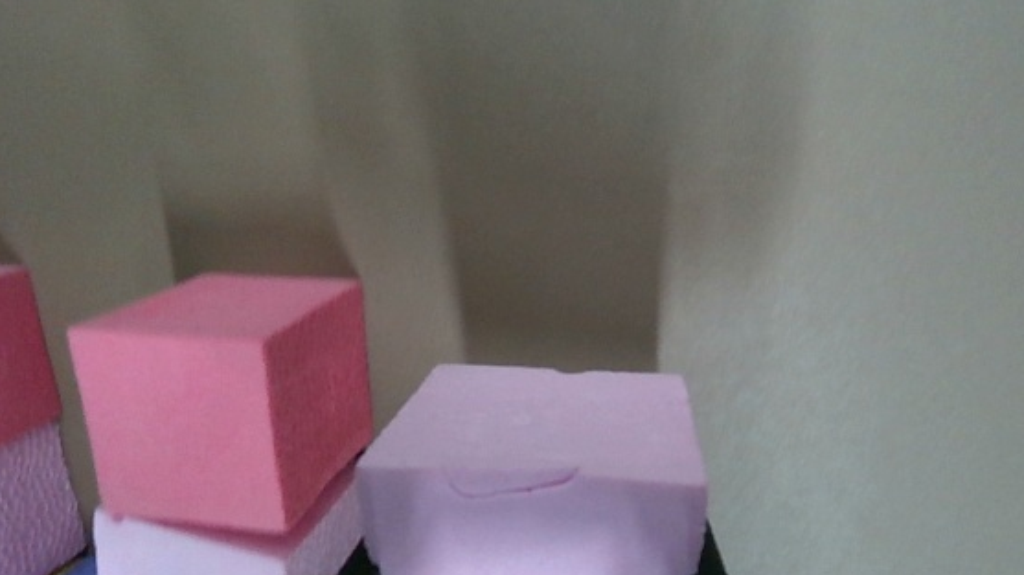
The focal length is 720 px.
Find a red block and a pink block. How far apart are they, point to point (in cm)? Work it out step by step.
Red block: at (24, 384), depth ≈ 26.3 cm
Pink block: at (225, 388), depth ≈ 19.1 cm
Offset in the image plane ≈ 11.2 cm
Depth offset = 26.3 − 19.1 = 7.2 cm
Total distance = √(offset in the image plane² + depth offset²) = √(11.2² + 7.2²) = 13.3 cm
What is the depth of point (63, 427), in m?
0.281
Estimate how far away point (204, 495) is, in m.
0.201
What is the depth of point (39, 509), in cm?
27.5
